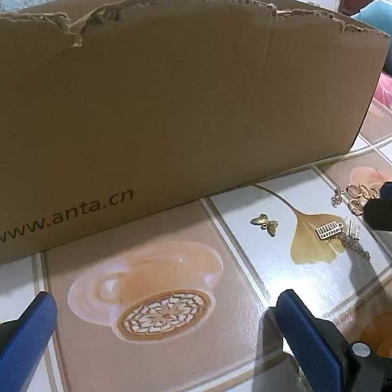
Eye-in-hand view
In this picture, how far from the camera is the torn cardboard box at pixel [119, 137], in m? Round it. 0.10 meters
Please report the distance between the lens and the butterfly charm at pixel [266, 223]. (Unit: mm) 150 millimeters
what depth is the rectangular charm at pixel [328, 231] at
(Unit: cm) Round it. 15 centimeters
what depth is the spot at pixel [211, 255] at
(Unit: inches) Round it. 5 inches
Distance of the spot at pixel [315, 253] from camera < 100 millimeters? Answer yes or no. No
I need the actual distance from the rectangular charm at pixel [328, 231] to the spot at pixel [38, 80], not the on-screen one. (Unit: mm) 162 millimeters
